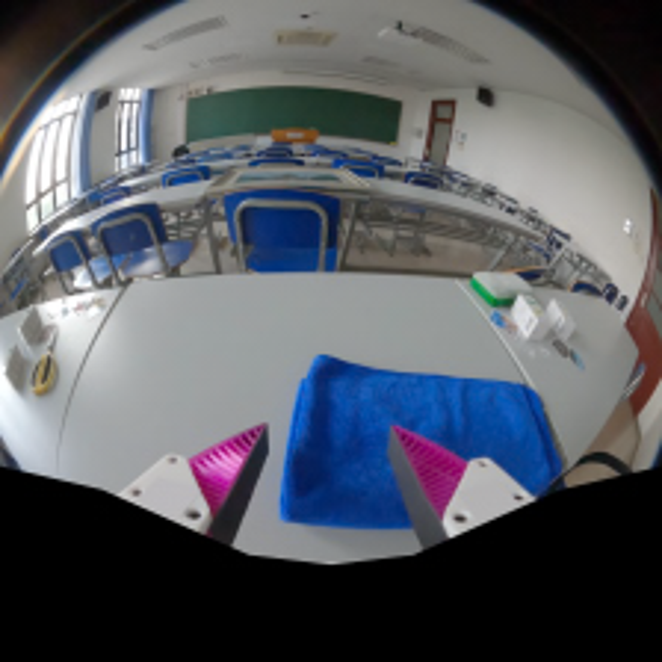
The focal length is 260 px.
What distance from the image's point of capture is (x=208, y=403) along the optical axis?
0.728 feet

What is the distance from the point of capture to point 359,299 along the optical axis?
0.37m

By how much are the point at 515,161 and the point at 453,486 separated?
4878 mm

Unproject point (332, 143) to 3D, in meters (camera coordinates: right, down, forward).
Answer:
(0.027, -4.824, 5.402)

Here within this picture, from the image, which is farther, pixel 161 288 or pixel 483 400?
pixel 161 288

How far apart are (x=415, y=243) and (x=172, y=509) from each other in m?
2.56

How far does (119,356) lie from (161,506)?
0.28m

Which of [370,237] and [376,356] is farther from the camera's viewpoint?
[370,237]

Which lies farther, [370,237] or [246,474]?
[370,237]

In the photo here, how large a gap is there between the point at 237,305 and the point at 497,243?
6.302ft

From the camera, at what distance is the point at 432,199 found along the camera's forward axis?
0.99 meters

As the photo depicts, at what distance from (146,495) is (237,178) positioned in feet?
3.80

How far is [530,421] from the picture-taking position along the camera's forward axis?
21.3 centimetres

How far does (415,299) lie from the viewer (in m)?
0.38

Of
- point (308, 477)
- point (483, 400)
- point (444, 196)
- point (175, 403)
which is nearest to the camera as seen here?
point (308, 477)

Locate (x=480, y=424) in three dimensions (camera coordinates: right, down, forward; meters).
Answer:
(0.152, 0.096, 0.220)

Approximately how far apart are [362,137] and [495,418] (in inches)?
284.95

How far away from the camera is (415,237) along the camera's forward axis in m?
2.29

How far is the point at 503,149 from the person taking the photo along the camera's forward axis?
9.191 ft

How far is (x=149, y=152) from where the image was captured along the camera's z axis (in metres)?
4.03

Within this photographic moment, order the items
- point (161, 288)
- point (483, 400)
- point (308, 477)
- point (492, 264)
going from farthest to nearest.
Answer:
point (492, 264) → point (161, 288) → point (483, 400) → point (308, 477)

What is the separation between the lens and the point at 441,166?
13.098 ft

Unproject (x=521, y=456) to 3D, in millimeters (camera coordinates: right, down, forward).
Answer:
(198, 132, 186)
